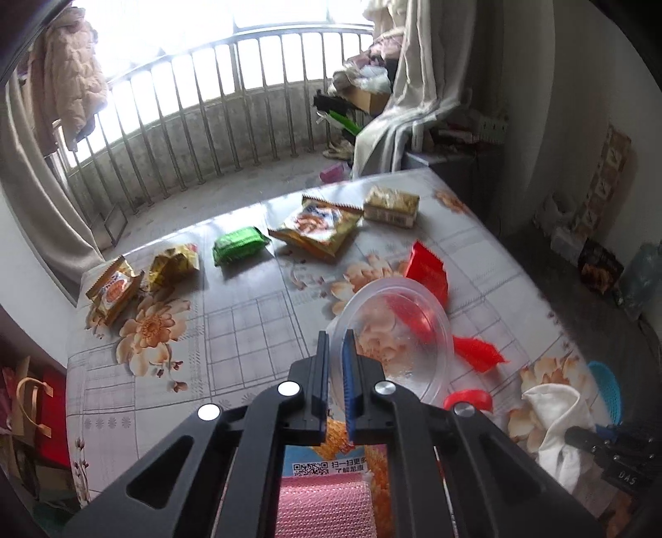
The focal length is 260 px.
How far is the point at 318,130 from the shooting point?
5.872ft

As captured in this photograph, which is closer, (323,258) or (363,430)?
(363,430)

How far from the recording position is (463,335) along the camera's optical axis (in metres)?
0.229

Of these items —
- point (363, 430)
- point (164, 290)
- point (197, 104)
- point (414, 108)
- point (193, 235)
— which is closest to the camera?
point (363, 430)

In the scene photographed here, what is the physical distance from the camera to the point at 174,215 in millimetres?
1396

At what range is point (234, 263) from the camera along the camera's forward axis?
1.059 feet

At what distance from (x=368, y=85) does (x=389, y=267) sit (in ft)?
3.856

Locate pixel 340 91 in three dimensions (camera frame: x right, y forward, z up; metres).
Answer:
(0.054, 1.190, 1.090)

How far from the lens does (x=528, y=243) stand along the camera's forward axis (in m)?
1.023

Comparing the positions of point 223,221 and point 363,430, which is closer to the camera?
point 363,430

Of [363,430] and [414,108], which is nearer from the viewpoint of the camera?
[363,430]

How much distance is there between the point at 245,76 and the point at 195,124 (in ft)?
1.641

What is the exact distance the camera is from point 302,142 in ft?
5.944

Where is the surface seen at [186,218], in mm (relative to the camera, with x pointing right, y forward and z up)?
(-883, 1349, 370)

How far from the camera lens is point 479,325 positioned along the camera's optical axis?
234 mm

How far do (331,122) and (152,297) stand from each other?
4.069 feet

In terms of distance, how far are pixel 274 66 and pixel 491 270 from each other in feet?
6.308

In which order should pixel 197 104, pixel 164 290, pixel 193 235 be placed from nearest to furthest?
pixel 164 290 → pixel 193 235 → pixel 197 104

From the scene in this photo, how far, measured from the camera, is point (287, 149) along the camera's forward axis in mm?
1807

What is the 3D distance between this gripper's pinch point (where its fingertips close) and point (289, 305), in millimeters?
148

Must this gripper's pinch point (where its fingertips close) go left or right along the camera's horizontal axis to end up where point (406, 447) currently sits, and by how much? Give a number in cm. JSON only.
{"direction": "right", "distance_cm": 1.8}

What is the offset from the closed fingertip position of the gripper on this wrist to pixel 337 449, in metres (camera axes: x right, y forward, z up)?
(0.005, 0.015, -0.080)

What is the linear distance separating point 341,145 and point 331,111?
2.362ft

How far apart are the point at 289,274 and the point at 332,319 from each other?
84mm

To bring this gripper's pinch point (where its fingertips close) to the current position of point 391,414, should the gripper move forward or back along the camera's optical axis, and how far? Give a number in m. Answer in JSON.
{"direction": "back", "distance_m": 0.065}

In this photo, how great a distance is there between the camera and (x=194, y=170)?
1602mm

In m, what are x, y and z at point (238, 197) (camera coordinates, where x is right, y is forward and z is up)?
(-0.574, 1.447, 0.507)
